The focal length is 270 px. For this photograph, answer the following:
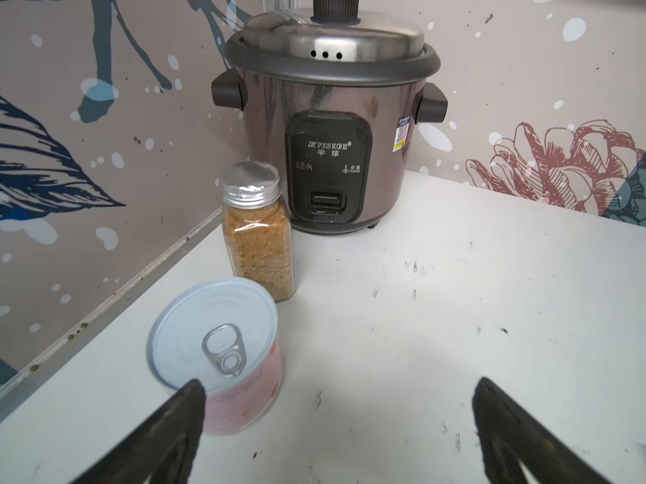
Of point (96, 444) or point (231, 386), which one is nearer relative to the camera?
point (231, 386)

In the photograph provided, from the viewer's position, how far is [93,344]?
0.23 m

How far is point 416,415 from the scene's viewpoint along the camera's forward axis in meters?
0.19

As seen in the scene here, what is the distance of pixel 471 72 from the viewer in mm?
384

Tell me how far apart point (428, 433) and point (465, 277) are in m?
0.16

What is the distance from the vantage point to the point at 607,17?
11.92 inches

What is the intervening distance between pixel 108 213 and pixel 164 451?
28.5cm

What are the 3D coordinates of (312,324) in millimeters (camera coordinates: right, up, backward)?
(-9, -68, -244)

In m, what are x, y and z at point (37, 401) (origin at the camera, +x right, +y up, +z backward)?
(-0.194, -0.102, -0.198)

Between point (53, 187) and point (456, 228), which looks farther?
point (456, 228)

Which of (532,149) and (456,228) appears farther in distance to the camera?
(532,149)

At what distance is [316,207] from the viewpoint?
267 millimetres

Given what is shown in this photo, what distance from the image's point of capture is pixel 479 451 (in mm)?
179

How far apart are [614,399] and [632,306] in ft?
0.41

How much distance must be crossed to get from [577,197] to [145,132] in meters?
0.61

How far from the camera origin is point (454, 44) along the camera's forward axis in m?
0.38

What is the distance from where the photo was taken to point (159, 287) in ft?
0.88

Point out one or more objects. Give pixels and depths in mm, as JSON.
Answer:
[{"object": "pull-tab tin", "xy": [215, 348], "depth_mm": 162}]
